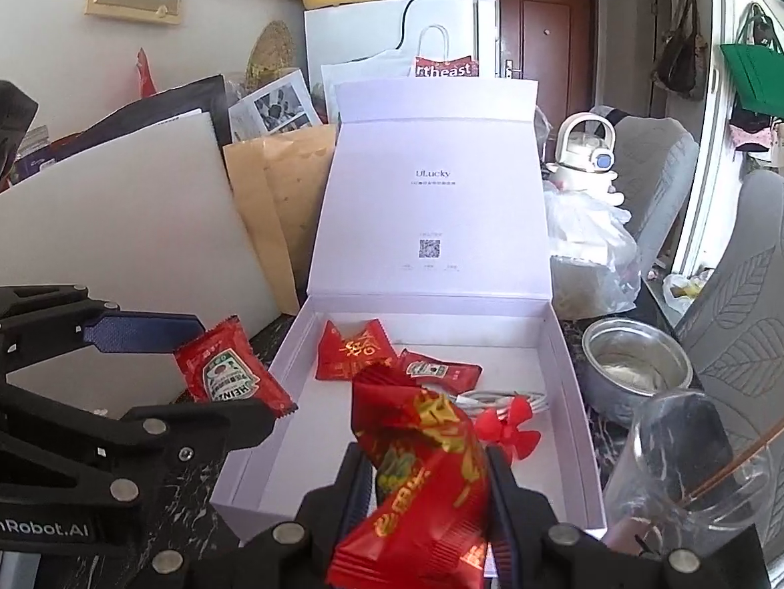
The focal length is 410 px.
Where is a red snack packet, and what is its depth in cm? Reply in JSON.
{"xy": [342, 359], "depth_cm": 34.7}
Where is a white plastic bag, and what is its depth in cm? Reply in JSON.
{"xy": [594, 251], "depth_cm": 35.9}
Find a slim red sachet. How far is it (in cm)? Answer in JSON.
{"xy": [419, 546], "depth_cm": 8.2}
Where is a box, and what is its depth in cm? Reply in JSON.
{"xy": [431, 241], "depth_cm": 37.3}
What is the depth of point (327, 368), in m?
0.352
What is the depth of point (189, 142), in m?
0.316
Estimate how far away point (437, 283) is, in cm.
36.3
